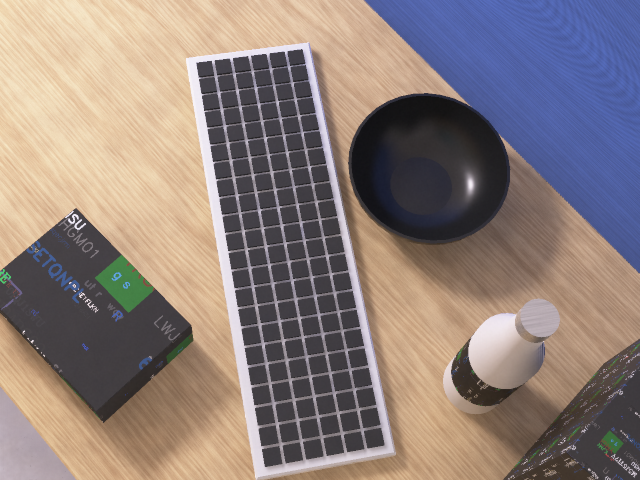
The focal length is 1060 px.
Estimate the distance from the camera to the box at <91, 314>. Depth: 37.3 inches.
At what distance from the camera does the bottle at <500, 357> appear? Its depth is about 33.6 inches.
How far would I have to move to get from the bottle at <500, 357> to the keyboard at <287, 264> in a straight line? It comes to 10.0 inches.
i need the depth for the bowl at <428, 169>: 42.5 inches or so.
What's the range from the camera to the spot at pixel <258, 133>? Its depth is about 41.9 inches.
